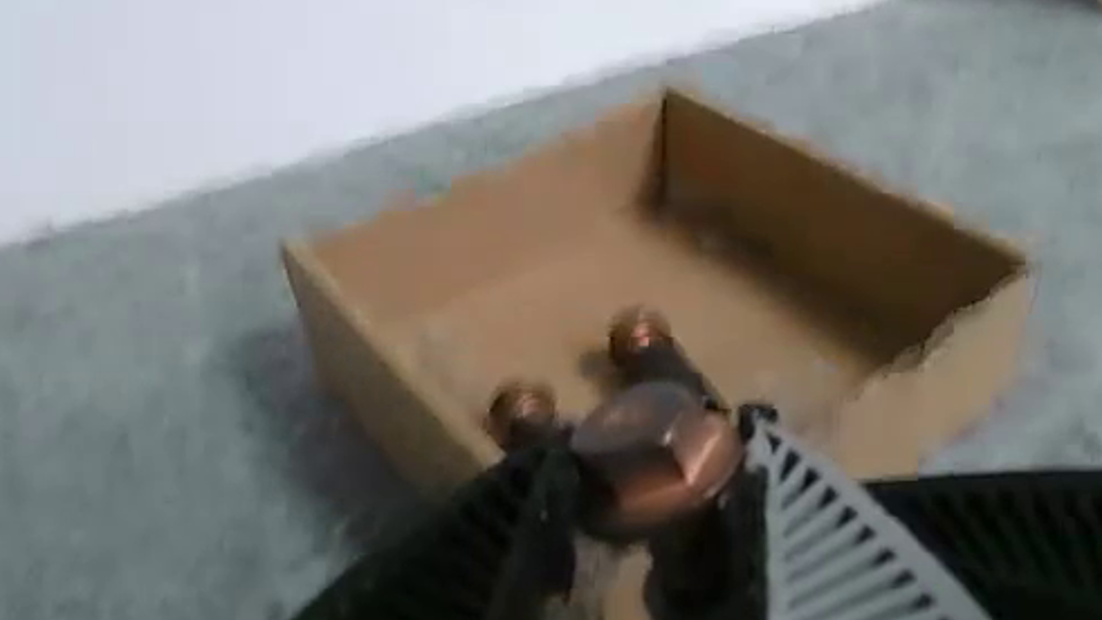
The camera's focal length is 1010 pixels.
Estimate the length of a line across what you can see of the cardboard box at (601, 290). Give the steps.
Real size ~ 20.9 cm
Opposite edges: (296, 301), (1027, 275)
Size in pixels = sqrt((1027 - 296)**2 + (301 - 275)**2) = 731 px
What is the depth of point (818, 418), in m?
0.237
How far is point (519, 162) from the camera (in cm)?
34.7
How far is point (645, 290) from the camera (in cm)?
35.1
